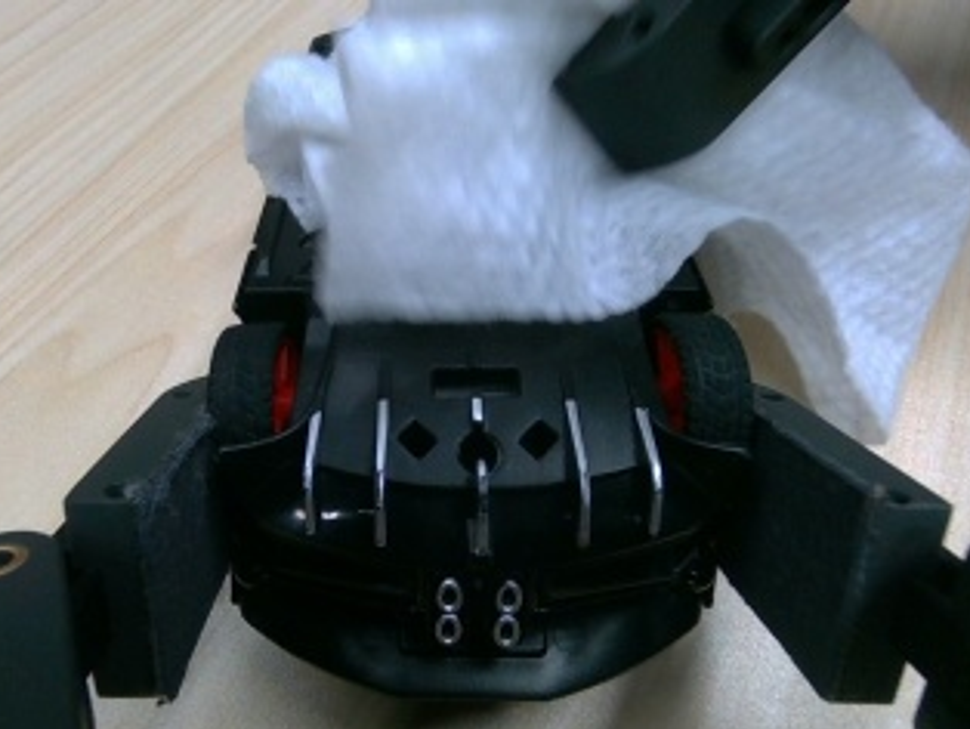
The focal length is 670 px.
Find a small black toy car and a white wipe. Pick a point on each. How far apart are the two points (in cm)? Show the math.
Small black toy car: at (471, 464), depth ≈ 7.2 cm
White wipe: at (495, 202), depth ≈ 9.1 cm
Gap across the image ≈ 3.3 cm
Depth gap = 9.1 − 7.2 = 1.9 cm
Straight-line distance = √(gap across the image² + depth gap²) = √(3.3² + 1.9²) = 3.8 cm
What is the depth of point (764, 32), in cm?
7.9
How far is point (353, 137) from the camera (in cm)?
9.2
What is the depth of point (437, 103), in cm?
8.9
